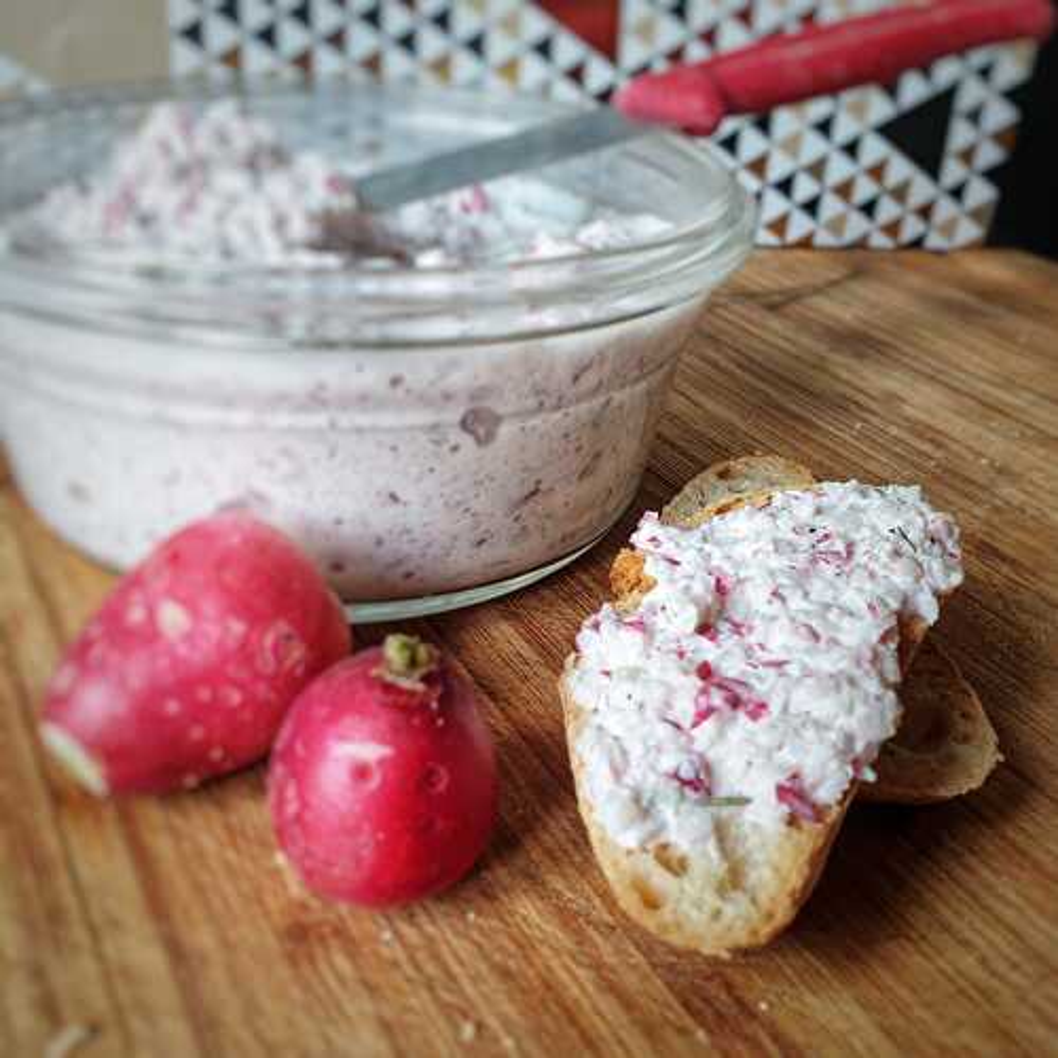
Would you mind estimating how wide the toasted bread slice @ 745,851 is in cm? Leave out the unit.
4.3

From the image, estimate how long the red radish @ 193,659 really is. Measure in cm. Leave out the unit.
4.7

gripper aperture needed for the spread on bread @ 756,661 in cm? Leave out the unit.
5.4

I need the width of the red radish @ 193,659. Measure in cm. Leave out the unit.
3.3

Guess how far the spread on bread @ 756,661 is from the lens. Measure in cm. Leave out the unit.
28.1

